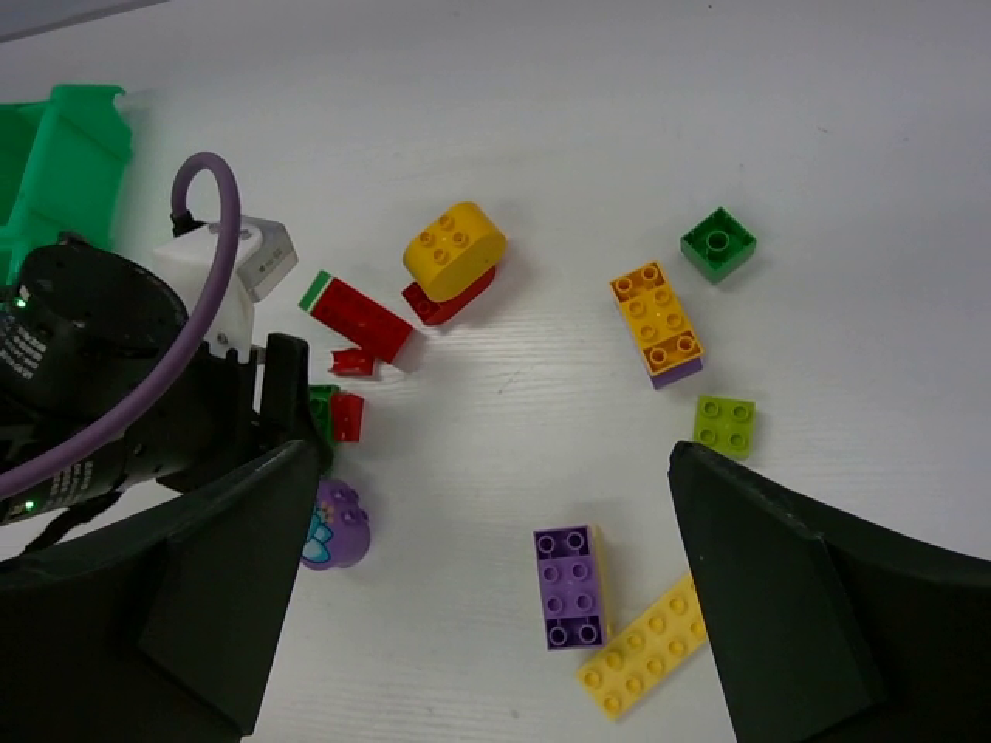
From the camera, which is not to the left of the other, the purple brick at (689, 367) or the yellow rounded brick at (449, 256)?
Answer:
The purple brick.
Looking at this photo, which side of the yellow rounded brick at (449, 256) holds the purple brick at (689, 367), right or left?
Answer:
Right.
